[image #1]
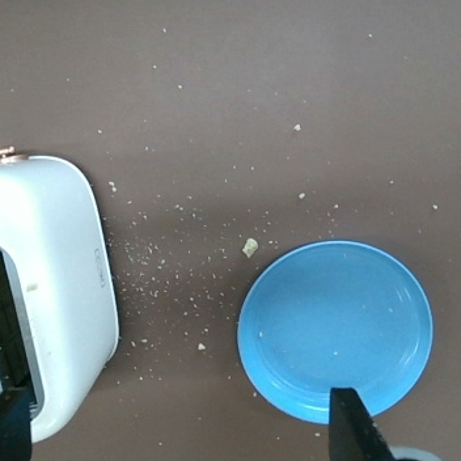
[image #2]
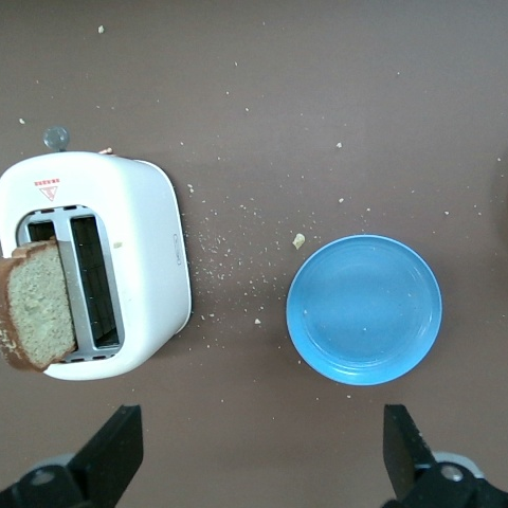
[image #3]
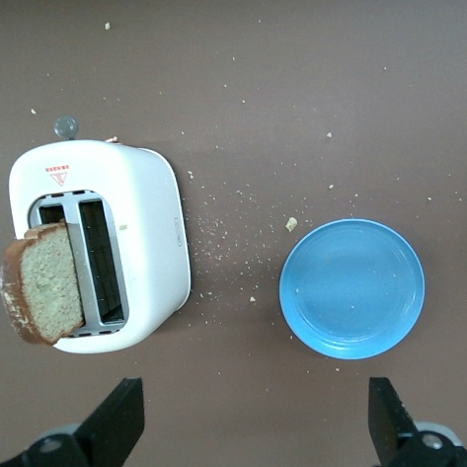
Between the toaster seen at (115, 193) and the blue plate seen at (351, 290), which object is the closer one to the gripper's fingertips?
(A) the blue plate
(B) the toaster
B
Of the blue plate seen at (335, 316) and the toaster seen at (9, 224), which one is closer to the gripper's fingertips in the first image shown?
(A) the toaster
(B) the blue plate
A
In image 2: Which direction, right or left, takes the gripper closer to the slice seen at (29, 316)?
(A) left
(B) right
A
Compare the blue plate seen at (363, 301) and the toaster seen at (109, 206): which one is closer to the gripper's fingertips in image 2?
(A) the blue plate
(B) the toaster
B
